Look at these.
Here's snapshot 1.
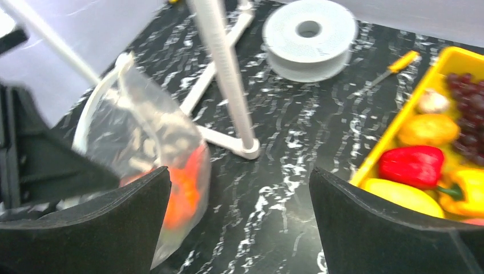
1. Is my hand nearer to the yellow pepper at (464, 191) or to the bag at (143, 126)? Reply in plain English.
The bag is nearer.
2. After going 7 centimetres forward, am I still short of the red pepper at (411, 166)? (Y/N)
Y
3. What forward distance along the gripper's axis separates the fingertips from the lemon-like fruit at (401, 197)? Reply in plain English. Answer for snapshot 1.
9.0 centimetres along the approach axis.
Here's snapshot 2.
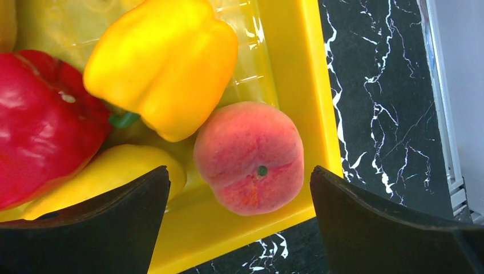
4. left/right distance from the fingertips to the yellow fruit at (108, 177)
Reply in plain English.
Just about 7.9 centimetres left.
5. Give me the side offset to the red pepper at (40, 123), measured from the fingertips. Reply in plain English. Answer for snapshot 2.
Roughly 9.7 centimetres left for the red pepper at (40, 123).
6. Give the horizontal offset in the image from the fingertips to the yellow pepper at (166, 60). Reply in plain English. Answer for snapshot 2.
3.6 centimetres left, more or less.
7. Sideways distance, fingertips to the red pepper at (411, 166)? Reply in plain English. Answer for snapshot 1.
About 27.1 centimetres right, I think.
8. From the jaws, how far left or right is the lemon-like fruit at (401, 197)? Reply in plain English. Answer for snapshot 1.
Estimate: 24.9 centimetres right.
